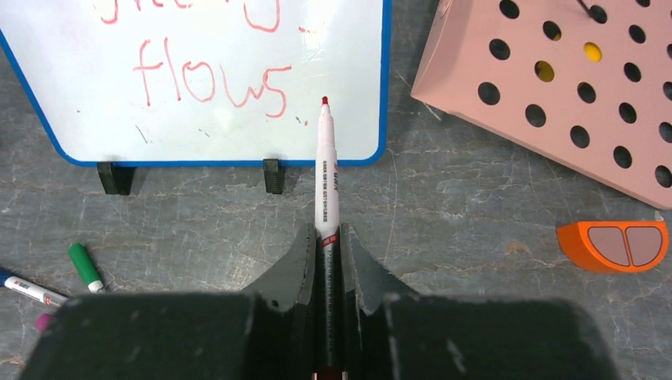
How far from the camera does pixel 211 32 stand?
0.249 metres

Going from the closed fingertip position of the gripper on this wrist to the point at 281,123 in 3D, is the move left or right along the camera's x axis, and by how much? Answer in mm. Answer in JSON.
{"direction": "left", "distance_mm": 42}

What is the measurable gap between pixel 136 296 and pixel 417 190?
29.2cm

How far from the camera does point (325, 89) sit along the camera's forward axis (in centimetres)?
26.6

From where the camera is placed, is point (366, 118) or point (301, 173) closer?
point (366, 118)

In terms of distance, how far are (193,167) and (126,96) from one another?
0.083 metres

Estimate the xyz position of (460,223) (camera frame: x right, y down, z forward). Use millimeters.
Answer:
(110, 28, 299)

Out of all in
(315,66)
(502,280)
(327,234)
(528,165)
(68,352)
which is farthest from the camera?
(528,165)

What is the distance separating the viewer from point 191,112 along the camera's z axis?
28.4 centimetres

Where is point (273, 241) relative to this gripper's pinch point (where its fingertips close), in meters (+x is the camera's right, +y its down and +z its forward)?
(-0.053, 0.028, 0.156)

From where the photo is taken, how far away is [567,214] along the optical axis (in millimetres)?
295

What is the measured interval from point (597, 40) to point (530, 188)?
143 millimetres

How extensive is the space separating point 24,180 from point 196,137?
20.1 cm

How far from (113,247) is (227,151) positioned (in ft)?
0.464

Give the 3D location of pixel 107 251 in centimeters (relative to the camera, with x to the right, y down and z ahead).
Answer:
(-21.0, 5.6, 31.4)

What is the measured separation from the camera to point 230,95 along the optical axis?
0.899ft

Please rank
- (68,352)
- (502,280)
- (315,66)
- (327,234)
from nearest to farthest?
(68,352) → (327,234) → (315,66) → (502,280)

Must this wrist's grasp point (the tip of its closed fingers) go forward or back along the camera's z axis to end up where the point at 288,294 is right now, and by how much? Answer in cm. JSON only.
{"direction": "back", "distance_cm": 7.4}

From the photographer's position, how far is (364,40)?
24.5 cm

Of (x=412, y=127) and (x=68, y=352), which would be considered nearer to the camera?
(x=68, y=352)

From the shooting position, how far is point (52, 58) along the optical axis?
0.267 m

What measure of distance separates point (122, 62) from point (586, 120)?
376 mm

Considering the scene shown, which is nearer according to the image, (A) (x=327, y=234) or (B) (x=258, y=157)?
(A) (x=327, y=234)

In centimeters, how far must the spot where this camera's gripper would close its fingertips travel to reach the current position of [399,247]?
16.1

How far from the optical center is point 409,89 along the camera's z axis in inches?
13.39

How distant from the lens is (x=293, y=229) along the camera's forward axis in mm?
308

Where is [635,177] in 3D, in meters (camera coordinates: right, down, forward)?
(0.248, -0.011, 0.279)
